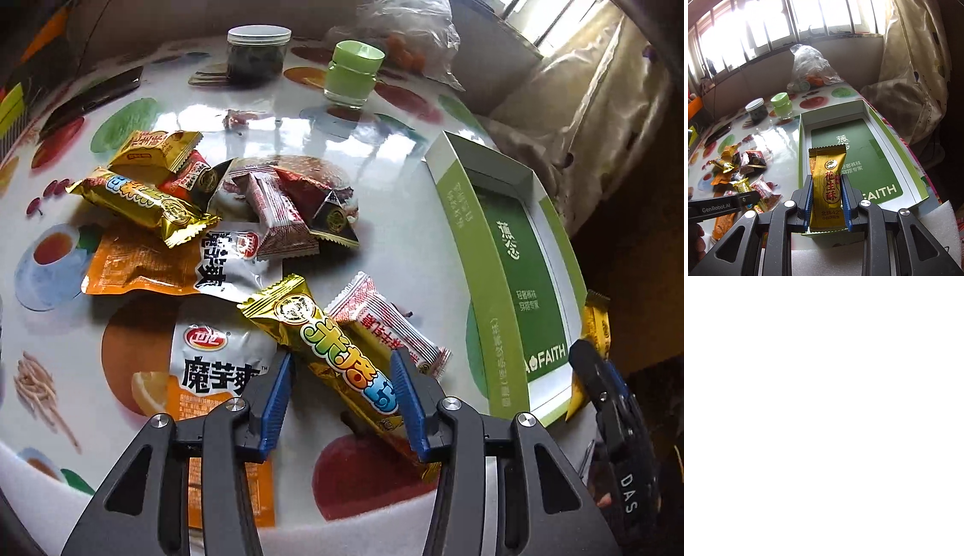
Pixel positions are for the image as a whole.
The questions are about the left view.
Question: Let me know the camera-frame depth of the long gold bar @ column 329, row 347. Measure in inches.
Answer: 4.3 inches.

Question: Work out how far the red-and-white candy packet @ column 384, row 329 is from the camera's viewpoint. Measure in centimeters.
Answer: 12.7 centimeters.

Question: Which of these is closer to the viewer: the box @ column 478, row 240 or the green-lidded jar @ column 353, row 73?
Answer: The box.

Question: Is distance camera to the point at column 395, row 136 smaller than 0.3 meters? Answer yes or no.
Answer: Yes.

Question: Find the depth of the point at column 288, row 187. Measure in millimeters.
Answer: 139 millimeters.

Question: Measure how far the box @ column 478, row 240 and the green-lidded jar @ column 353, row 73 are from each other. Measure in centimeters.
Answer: 19.5 centimeters.

